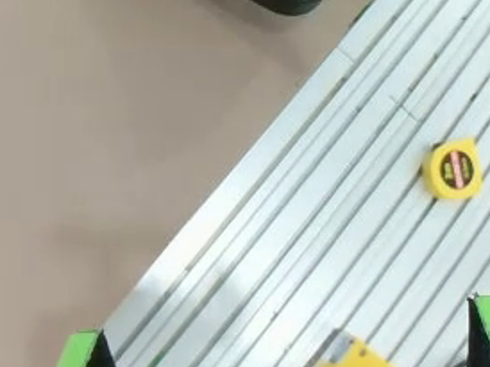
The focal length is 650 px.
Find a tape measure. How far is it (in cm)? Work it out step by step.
Pixel: (451, 169)
Edge pixels: (446, 144), (457, 199)
Apparent span = √((457 - 446)² + (199 - 144)²) = 56 px
Physical span ≈ 5.5 cm
Distance from the camera = focal length × physical span / apparent span = 650 × 5.5 / 56 = 63.8 cm
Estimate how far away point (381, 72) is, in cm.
65.2
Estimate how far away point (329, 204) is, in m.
0.62
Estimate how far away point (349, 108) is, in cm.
63.9
